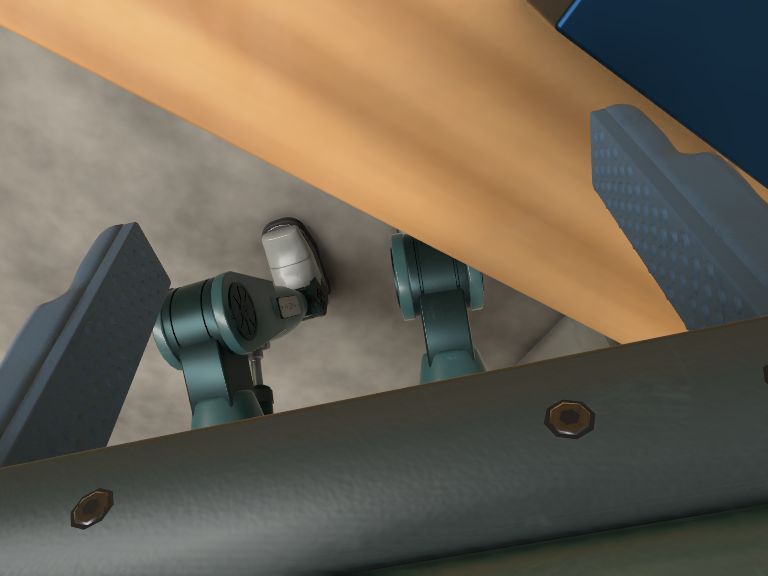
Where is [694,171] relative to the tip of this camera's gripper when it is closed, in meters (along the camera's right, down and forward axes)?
(0.060, 0.000, -0.043)

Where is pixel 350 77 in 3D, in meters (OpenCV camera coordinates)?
(-0.015, -0.092, 0.267)

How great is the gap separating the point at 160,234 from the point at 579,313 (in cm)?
98.0

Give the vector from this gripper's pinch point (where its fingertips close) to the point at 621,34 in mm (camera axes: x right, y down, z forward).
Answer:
(84, -63, 51)

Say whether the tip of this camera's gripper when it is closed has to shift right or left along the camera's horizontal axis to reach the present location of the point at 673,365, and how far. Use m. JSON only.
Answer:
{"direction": "right", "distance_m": 0.034}

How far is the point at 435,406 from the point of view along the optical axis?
0.212 feet

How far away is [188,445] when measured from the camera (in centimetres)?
6.9

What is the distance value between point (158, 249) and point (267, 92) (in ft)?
3.253

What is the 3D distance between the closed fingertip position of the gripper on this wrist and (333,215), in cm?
101.3

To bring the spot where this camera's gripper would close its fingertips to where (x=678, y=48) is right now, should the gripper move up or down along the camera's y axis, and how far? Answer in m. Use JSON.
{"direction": "up", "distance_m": 0.060}

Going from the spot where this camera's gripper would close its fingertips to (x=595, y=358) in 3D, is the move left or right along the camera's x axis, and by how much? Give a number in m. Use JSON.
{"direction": "right", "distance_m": 0.027}

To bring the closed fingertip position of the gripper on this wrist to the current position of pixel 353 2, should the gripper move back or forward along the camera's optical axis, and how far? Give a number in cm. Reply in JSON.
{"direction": "forward", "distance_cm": 9.8}

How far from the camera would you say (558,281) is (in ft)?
1.110

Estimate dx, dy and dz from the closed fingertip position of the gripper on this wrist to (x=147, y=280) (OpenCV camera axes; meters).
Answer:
(-0.053, 0.019, -0.001)

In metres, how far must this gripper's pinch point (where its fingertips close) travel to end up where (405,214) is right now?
0.160

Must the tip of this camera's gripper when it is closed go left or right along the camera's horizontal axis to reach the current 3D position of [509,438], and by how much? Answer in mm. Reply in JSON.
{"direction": "right", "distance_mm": 17}

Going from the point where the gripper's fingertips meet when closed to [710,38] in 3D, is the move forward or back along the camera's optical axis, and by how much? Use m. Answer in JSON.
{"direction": "forward", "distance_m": 0.053}

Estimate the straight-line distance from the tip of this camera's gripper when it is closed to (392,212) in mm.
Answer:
158

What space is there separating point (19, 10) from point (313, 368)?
1.181 m

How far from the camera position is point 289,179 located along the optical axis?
110.5cm
